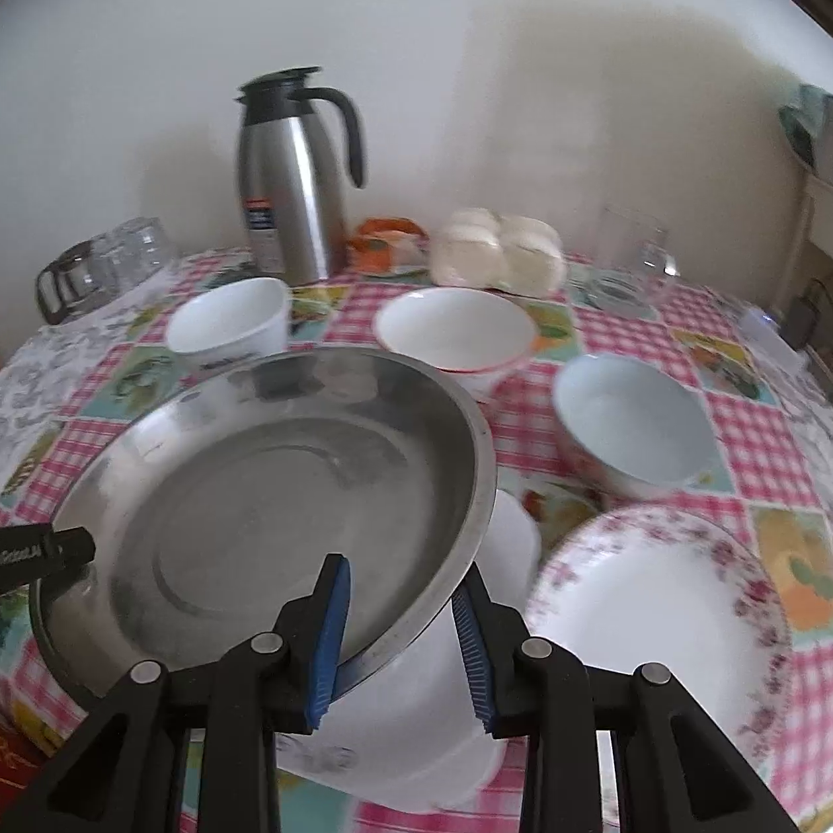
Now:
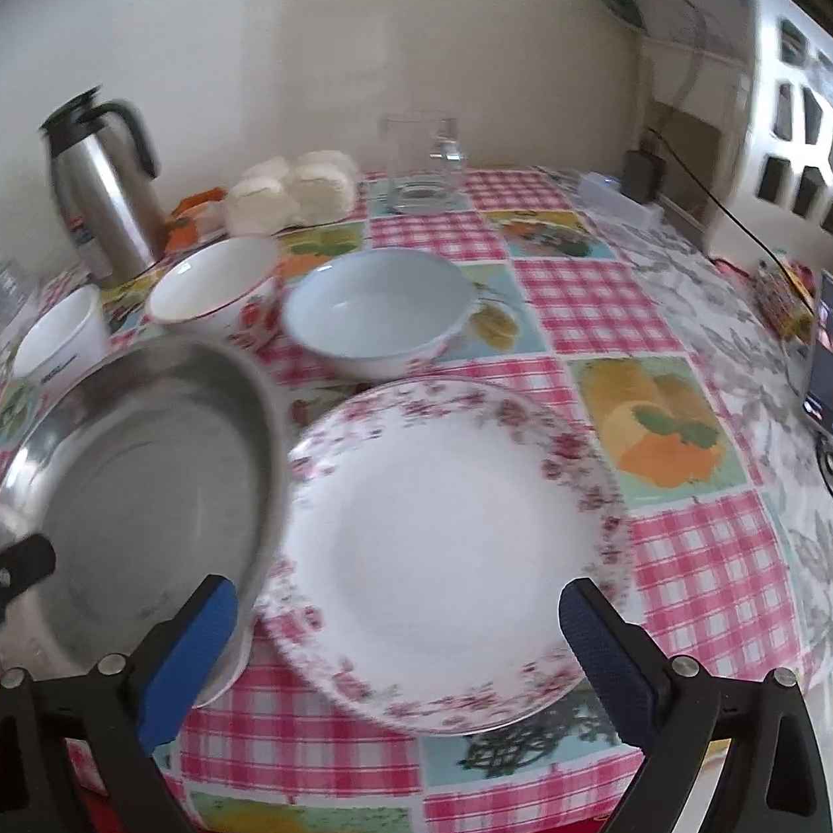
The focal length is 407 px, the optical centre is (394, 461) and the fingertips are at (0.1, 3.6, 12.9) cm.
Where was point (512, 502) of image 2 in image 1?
[709, 631]
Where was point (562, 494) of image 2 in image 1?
[745, 630]
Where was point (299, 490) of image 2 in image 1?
[549, 592]
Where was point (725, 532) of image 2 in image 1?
[831, 672]
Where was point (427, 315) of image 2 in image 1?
[672, 444]
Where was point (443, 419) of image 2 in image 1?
[670, 546]
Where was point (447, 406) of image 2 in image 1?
[677, 535]
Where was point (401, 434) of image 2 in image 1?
[636, 553]
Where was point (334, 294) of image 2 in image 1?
[592, 394]
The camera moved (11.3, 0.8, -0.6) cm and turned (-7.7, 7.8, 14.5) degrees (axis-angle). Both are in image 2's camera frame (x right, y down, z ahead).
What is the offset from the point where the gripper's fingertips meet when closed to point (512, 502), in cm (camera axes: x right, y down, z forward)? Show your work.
Match in image 1: (709, 631)
Lens distortion: too large to triangulate
Estimated depth ≈ 20.9 cm
Right of the camera ≈ 6.3 cm
Down from the camera ≈ 2.1 cm
From the fingertips = (right, down, depth) − fingertips = (6.3, 2.1, 20.9) − (0.1, 3.6, 12.9) = (6.2, -1.5, 8.0) cm
Would closing now pinch that exact spot? no
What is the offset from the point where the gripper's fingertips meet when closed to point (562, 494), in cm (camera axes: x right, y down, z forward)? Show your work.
Match in image 1: (745, 630)
Lens distortion: too large to triangulate
Estimated depth ≈ 20.2 cm
Right of the camera ≈ 8.9 cm
Down from the camera ≈ 1.8 cm
From the fingertips = (right, down, depth) − fingertips = (8.9, 1.8, 20.2) − (0.1, 3.6, 12.9) = (8.8, -1.8, 7.3) cm
Would closing now pinch that exact spot? no
